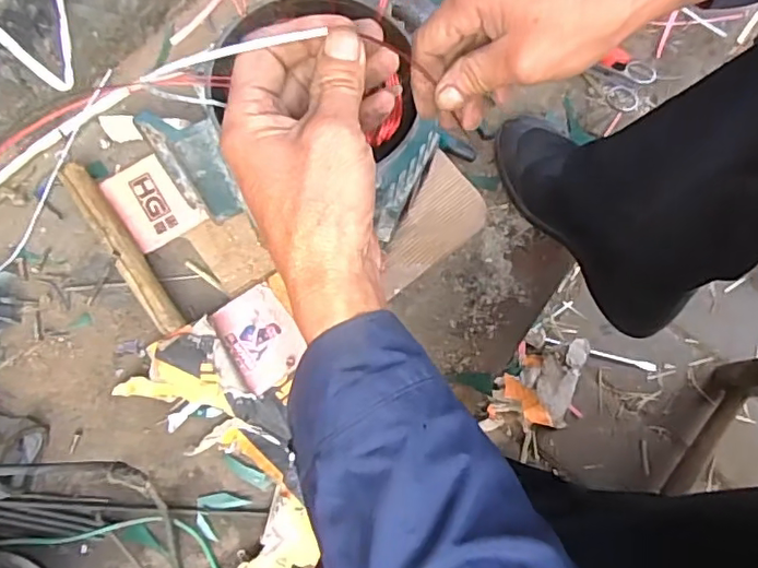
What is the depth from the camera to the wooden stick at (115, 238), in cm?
60.5
